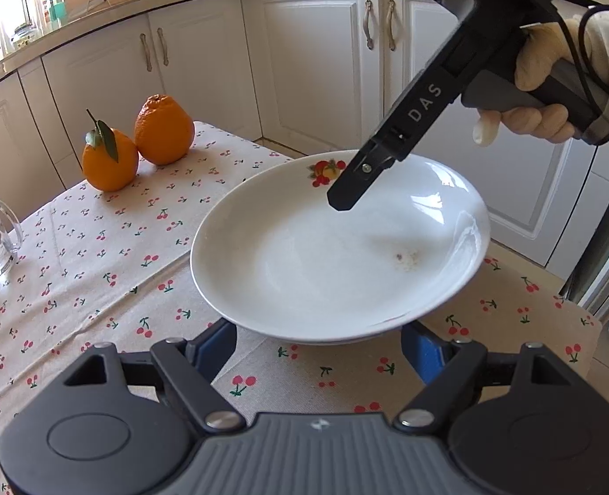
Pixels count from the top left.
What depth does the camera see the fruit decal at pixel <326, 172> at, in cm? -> I'd estimate 24.8 cm.
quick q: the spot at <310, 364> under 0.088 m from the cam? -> No.
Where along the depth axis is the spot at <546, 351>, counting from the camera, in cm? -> I'd estimate 7.5 cm.
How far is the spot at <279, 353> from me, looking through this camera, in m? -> I'd say 0.196 m.
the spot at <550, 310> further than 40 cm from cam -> No.
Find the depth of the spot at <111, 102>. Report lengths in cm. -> 87.5 cm.
